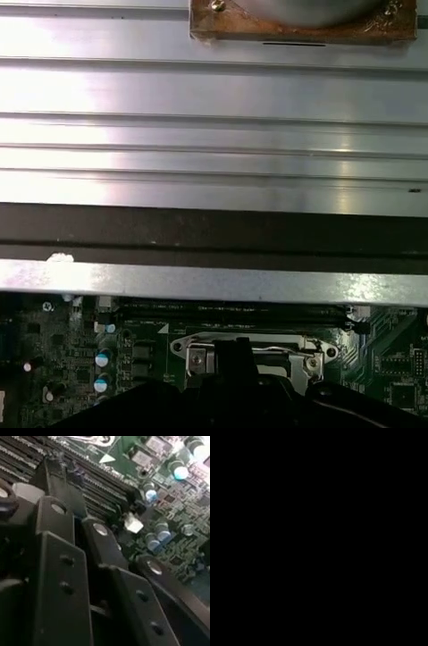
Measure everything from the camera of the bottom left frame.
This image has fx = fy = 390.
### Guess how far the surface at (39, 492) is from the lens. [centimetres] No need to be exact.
roughly 13 cm

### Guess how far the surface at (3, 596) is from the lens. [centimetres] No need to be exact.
roughly 8 cm

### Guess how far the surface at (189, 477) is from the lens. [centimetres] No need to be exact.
roughly 23 cm

